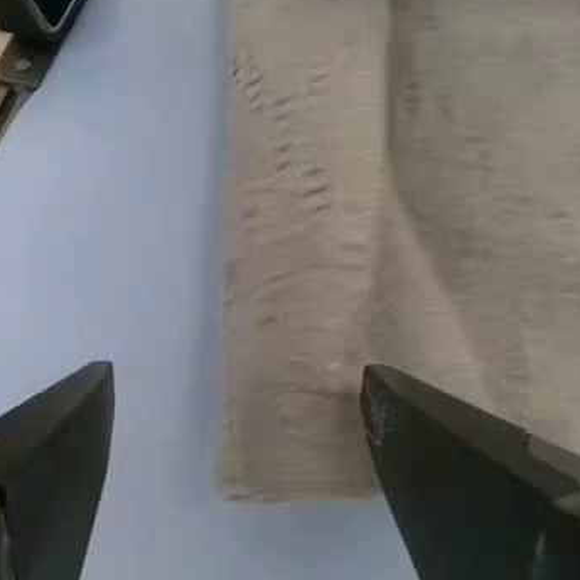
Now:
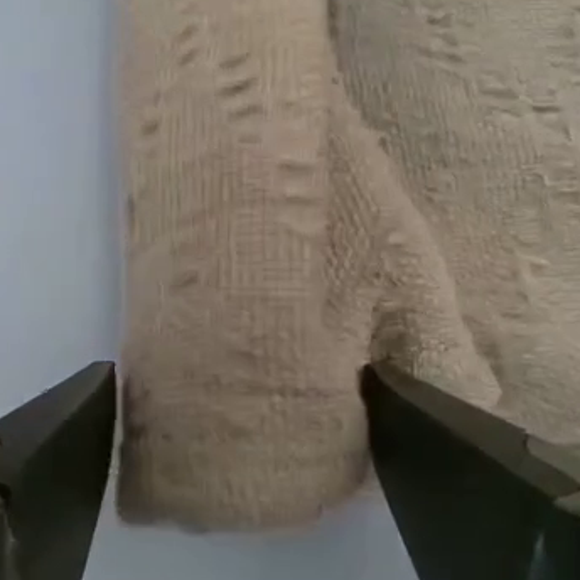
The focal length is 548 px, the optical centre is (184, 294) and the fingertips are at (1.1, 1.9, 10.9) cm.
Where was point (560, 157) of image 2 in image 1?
[564, 254]
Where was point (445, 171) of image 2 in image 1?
[471, 258]
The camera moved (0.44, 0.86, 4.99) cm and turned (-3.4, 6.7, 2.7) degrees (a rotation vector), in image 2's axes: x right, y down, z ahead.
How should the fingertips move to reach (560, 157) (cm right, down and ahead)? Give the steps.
Match in image 1: (564, 254)
Lens distortion: small
Without the rotation = (564, 254) rotated by (3.4, -6.7, -2.7) degrees = (475, 210)
Parallax in x = 475 - 560 = -85 px
Pixels from centre = 475 - 184 = 291 px
Depth = (focal length × move right - pixels from centre × move ahead) / parallax = (548 × 0.44 - 291 × 4.99) / (-85) = (241.12 - 1452.09) / (-85) = -1210.97 / (-85) = 14.2 cm
Right of the camera ≈ 9.9 cm
Down from the camera ≈ -3.6 cm
From the fingertips = (right, down, depth) - fingertips = (9.9, -3.6, 14.2) - (1.1, 1.9, 10.9) = (8.8, -5.5, 3.3) cm
Between the fingers? no
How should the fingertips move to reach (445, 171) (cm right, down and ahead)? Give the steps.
Match in image 1: (471, 258)
Lens distortion: small
Without the rotation = (471, 258) rotated by (3.4, -6.7, -2.7) degrees = (393, 216)
Parallax in x = 393 - 445 = -52 px
Pixels from centre = 393 - 184 = 209 px
Depth = (focal length × move right - pixels from centre × move ahead) / parallax = (548 × 0.44 - 209 × 4.99) / (-52) = (241.12 - 1042.91) / (-52) = -801.79 / (-52) = 15.4 cm
Right of the camera = (x - centre x) × depth / focal length = (445 - 184) × 15.4 / 548 = 7.3 cm
Down from the camera = (y - centre y) × depth / focal length = (171 - 294) × 15.4 / 548 = -3.5 cm
From the fingertips = (right, down, depth) - fingertips = (7.3, -3.5, 15.4) - (1.1, 1.9, 10.9) = (6.2, -5.4, 4.5) cm
Between the fingers? no
